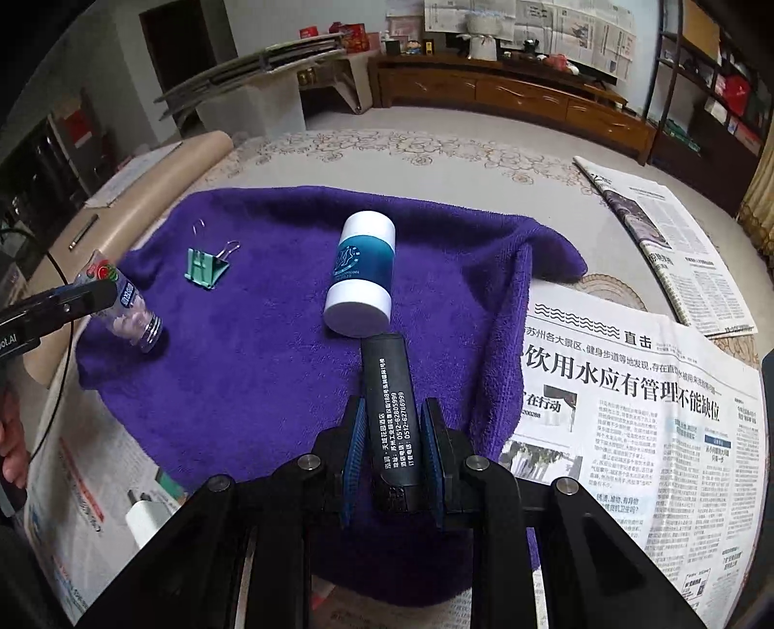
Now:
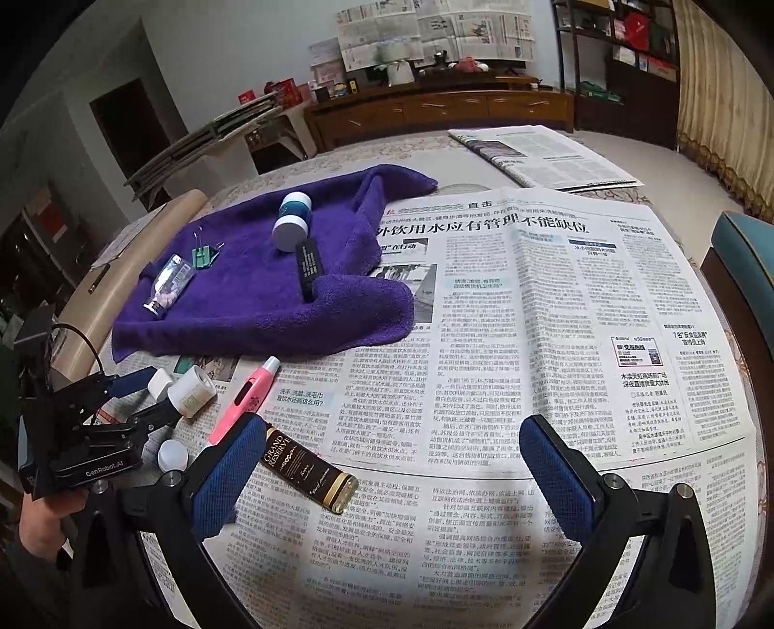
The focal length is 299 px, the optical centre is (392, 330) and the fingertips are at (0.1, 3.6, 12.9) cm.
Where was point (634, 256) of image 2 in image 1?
[738, 459]
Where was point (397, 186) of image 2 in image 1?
[543, 259]
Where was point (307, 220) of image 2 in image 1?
[389, 284]
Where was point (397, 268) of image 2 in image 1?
[532, 452]
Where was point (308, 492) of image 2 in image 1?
out of view
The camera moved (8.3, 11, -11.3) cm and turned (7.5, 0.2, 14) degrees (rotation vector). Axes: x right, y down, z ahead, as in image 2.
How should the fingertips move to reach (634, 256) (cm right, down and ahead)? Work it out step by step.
Same point in image 1: (738, 459)
Lens distortion: too large to triangulate
Depth by eye ≈ 19.1 cm
Right of the camera ≈ 21.1 cm
Down from the camera ≈ -6.5 cm
Offset = (right, down, depth) − fingertips = (21.1, -6.5, 19.1) − (0.1, 3.6, 12.9) = (21.0, -10.1, 6.2) cm
Is that point where the fingertips would close? no
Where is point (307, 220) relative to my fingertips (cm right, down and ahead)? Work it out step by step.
Same point in image 1: (389, 284)
Lens distortion: too large to triangulate
Depth by eye ≈ 28.8 cm
Right of the camera ≈ -8.8 cm
Down from the camera ≈ -11.4 cm
Offset = (right, down, depth) − fingertips = (-8.8, -11.4, 28.8) − (0.1, 3.6, 12.9) = (-8.9, -15.0, 15.9) cm
Is that point where the fingertips would close? no
